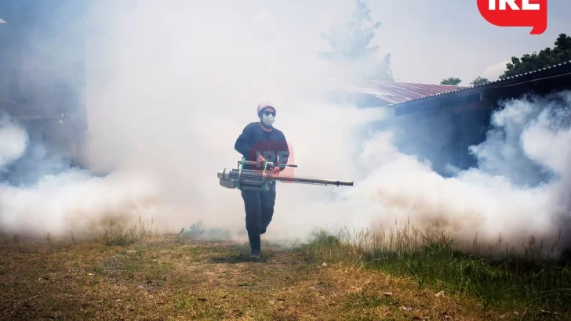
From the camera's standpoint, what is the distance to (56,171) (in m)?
12.9

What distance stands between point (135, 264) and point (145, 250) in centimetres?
104

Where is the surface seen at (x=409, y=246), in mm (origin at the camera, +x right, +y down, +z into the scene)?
(1756, 1213, 6293)

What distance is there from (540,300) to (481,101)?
7.29 m

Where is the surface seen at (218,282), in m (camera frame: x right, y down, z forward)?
(-0.87, 1.58, 5.77)

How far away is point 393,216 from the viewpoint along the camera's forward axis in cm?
731

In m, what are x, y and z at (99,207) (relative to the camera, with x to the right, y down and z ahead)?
(-4.00, 1.02, 9.56)

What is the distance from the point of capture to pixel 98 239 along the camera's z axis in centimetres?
831

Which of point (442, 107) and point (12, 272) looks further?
point (442, 107)

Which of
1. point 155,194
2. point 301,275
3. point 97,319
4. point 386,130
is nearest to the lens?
point 97,319

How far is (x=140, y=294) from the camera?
5.02 m

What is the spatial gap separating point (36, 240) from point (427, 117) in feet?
34.4

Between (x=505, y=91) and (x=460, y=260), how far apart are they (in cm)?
585

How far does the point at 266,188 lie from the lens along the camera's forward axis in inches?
287

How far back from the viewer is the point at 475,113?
442 inches

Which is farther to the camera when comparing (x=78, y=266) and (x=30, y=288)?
(x=78, y=266)

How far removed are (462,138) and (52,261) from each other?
9.75 meters

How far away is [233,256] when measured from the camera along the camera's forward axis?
24.5ft

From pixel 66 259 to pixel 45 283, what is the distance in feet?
4.94

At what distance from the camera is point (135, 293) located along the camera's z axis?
5055 mm

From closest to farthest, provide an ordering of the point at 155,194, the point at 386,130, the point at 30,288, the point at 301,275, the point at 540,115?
the point at 30,288
the point at 301,275
the point at 540,115
the point at 155,194
the point at 386,130

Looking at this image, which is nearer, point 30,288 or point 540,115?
point 30,288

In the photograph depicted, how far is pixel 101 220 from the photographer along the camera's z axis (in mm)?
9391
